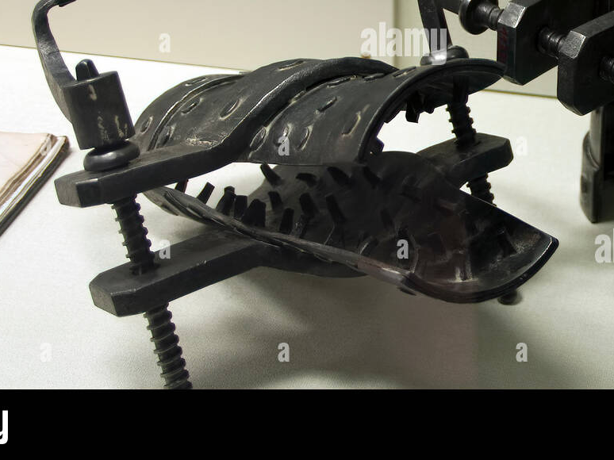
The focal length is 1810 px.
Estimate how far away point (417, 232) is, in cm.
100.5
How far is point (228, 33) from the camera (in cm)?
136.7
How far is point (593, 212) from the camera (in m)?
1.168
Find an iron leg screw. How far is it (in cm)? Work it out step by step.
Pixel: (159, 312)
Opposite edges: (122, 199), (178, 387)
Apparent span = sqrt((178 - 122)^2 + (387 - 199)^2) = 196 px
Actual span: about 10.6 cm
Distance = focal length * actual span / apparent span = 1810 * 10.6 / 196 = 97.9 cm
